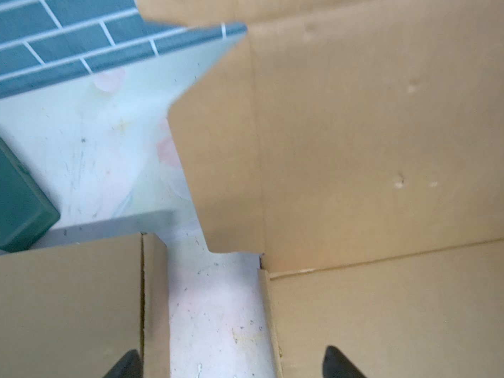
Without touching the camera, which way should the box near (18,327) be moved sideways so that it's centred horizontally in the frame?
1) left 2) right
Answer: 2)
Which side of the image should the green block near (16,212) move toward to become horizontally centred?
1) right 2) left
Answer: 1)
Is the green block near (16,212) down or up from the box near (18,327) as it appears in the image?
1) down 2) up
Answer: 2)
